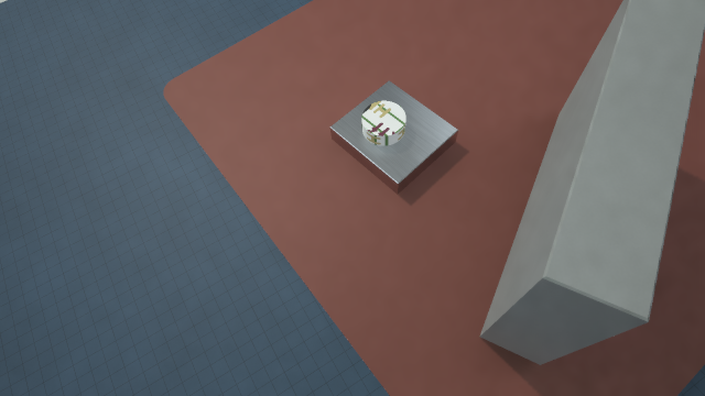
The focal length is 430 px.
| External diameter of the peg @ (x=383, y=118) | 30mm |
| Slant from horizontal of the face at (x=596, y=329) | 90 deg |
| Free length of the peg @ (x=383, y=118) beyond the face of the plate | 11mm |
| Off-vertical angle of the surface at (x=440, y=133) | 90 deg |
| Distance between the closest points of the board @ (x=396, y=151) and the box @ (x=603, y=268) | 59mm |
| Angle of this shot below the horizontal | 62 deg |
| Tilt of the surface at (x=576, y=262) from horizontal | 0 deg |
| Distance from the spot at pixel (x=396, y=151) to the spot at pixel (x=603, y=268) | 163mm |
